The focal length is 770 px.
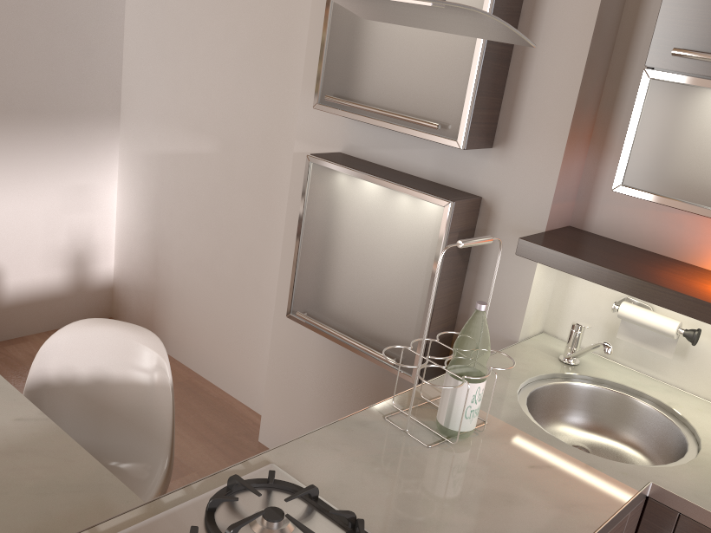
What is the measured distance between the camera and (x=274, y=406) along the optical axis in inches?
124

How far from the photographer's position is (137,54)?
3664 mm

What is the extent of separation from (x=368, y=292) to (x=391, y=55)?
740mm

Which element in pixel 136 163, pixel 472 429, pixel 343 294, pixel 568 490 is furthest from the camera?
pixel 136 163

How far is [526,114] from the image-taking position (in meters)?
2.21

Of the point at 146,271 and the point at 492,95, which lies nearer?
the point at 492,95

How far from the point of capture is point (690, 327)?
84.2 inches

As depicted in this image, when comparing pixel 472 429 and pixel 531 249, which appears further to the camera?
pixel 531 249

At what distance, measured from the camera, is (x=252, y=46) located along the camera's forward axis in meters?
3.13

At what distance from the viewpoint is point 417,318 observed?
238 cm

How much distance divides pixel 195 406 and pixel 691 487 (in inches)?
89.5

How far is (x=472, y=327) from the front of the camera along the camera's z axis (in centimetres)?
166

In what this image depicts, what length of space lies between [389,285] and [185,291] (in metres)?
1.57

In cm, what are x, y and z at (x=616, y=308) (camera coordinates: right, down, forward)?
(74, 12, 219)

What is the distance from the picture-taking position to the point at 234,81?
10.6 feet

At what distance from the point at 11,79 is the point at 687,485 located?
3.10m

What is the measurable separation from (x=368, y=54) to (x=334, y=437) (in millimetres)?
1229

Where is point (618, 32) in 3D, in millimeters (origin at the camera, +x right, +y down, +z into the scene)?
(728, -647, 2151)

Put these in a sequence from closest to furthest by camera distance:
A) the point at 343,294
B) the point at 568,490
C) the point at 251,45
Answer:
the point at 568,490 → the point at 343,294 → the point at 251,45

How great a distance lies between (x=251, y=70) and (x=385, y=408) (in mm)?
1827

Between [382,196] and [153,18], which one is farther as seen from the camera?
[153,18]

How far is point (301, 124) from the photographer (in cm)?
280

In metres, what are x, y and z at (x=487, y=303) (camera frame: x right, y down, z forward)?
(0.31, 0.09, 1.79)
